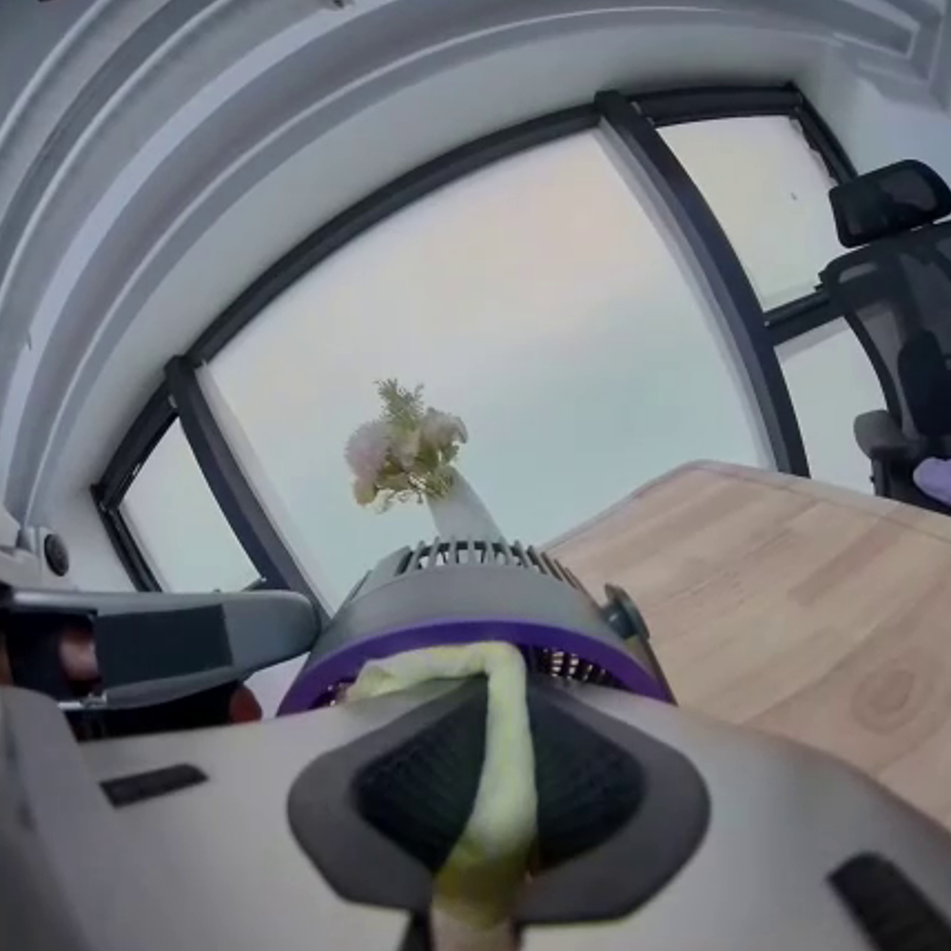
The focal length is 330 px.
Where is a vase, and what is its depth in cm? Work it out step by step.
Location: (462, 517)
Opposite edges: (438, 533), (483, 501)
Apparent span = sqrt((483 - 438)^2 + (533 - 501)^2) = 55 px
True span: about 7.1 cm
Distance = focal length * true span / apparent span = 330 * 7.1 / 55 = 42.6 cm
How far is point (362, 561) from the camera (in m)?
1.09
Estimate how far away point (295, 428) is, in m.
0.97
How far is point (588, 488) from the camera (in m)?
0.98
